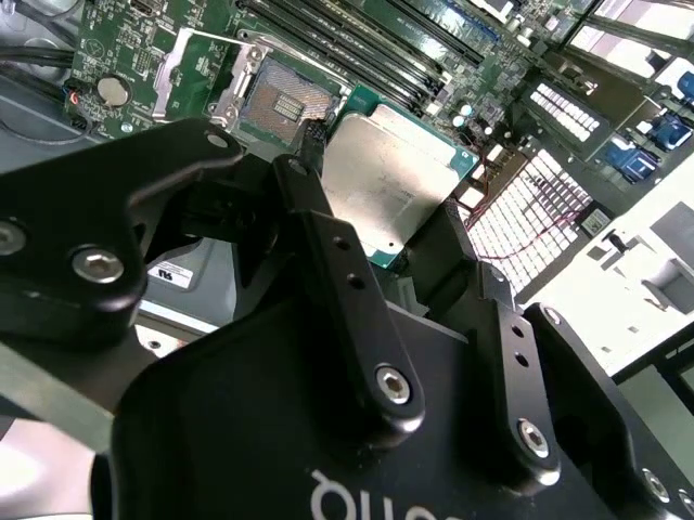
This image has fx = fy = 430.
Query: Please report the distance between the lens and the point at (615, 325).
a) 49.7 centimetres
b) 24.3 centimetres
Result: a
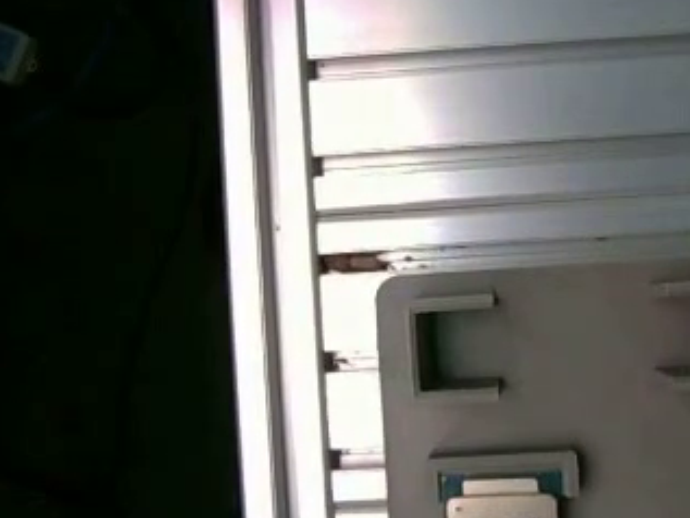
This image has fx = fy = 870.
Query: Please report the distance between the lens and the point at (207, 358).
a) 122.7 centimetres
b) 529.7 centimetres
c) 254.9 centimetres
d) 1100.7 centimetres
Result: a
